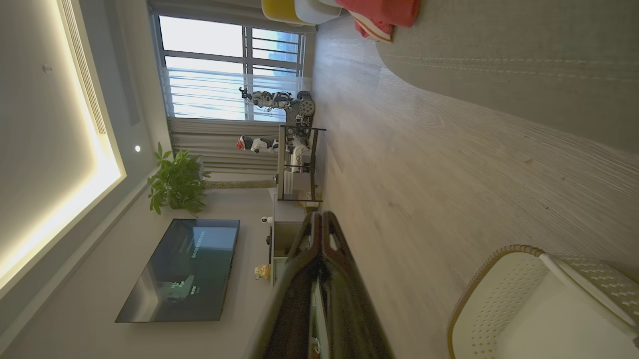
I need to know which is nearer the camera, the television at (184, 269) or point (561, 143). point (561, 143)
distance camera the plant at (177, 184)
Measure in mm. 3386 millimeters
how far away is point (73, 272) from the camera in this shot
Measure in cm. 231.5 centimeters
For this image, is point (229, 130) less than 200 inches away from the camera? yes
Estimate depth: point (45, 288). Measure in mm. 2111 millimeters
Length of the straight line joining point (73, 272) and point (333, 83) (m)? 3.042 meters
